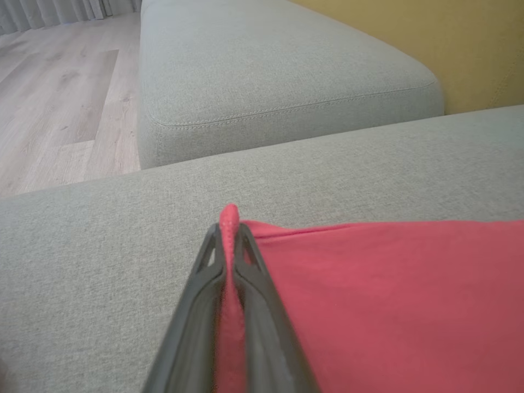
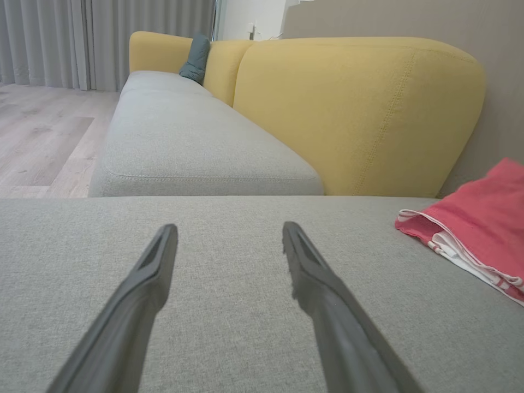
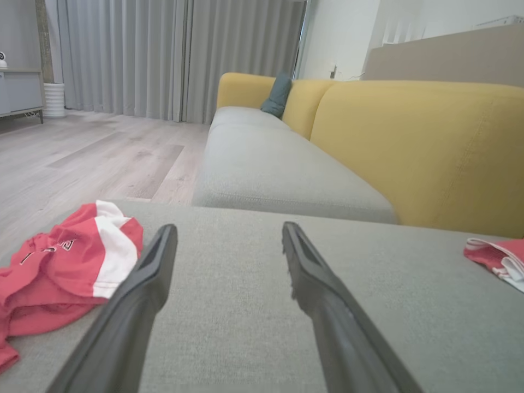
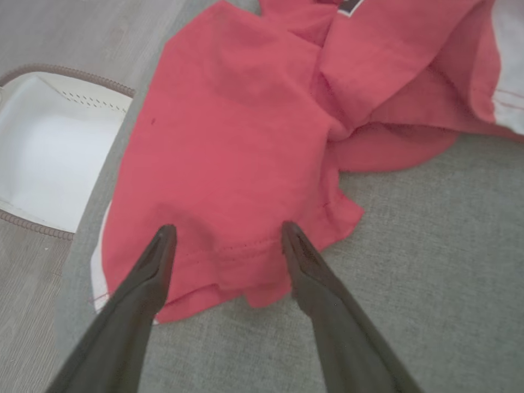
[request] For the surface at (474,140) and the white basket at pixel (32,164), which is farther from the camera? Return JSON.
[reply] {"answer": "white basket at pixel (32,164)"}
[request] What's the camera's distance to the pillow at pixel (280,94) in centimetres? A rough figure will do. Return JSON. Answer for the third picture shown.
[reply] {"answer_cm": 244}
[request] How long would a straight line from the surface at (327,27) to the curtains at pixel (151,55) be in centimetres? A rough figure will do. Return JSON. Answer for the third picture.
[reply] {"answer_cm": 216}
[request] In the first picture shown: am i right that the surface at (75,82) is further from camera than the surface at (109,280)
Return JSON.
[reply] {"answer": true}
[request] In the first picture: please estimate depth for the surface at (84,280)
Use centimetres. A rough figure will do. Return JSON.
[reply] {"answer_cm": 16}
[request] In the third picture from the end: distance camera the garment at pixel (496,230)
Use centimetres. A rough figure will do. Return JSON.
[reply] {"answer_cm": 39}
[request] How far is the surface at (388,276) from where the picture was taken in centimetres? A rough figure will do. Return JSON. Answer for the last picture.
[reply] {"answer_cm": 13}
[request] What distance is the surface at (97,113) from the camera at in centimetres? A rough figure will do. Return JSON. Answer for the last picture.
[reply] {"answer_cm": 43}
